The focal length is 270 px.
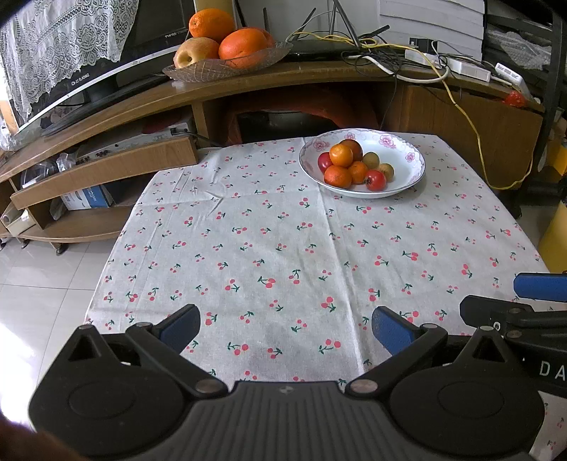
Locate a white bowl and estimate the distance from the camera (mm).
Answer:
(408, 160), 361 mm

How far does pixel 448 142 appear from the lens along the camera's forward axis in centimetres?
47.7

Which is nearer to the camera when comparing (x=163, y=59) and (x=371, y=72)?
(x=371, y=72)

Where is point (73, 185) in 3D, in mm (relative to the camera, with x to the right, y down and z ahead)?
(-509, -146, 470)

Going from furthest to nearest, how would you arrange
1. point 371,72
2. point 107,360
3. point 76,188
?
point 76,188
point 371,72
point 107,360

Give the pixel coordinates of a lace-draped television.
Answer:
(71, 60)

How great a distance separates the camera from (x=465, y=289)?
22.5 cm

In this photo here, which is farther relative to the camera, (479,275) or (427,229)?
(427,229)

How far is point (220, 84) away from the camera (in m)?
0.372

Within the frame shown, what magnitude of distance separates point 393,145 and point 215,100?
0.354 metres

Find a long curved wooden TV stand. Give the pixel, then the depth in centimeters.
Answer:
(248,83), 38.1 centimeters

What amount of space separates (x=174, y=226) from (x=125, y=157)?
23.7cm

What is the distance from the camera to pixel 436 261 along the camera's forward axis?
257 millimetres

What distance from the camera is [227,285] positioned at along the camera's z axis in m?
0.273

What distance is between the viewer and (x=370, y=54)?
1.319 ft

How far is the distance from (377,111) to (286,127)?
0.275 metres

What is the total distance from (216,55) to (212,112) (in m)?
0.128

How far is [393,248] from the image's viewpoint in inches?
11.00

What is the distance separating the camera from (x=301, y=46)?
47.7cm

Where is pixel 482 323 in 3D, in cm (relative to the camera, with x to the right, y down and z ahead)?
(11.4, 4.5, 11.7)
